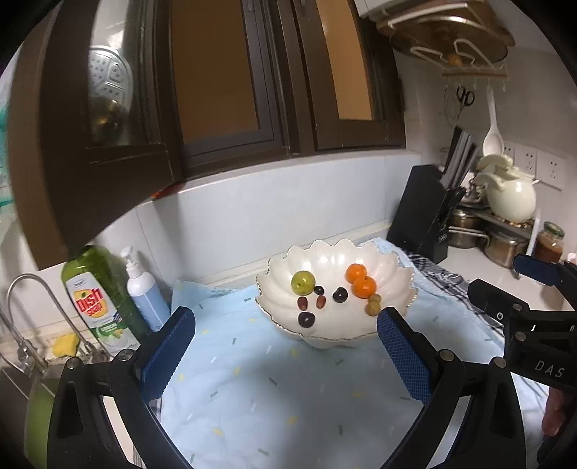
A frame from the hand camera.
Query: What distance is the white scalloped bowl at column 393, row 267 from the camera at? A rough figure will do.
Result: In camera coordinates, the white scalloped bowl at column 393, row 267 has a depth of 40 centimeters.
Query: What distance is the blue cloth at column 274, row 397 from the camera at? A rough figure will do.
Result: In camera coordinates, the blue cloth at column 274, row 397 has a depth of 25 centimeters.
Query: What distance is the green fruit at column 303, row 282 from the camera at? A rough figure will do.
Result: In camera coordinates, the green fruit at column 303, row 282 has a depth of 42 centimeters.
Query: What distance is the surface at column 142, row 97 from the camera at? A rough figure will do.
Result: In camera coordinates, the surface at column 142, row 97 has a depth of 25 centimeters.
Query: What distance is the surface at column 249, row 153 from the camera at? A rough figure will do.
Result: In camera coordinates, the surface at column 249, row 153 has a depth of 53 centimeters.
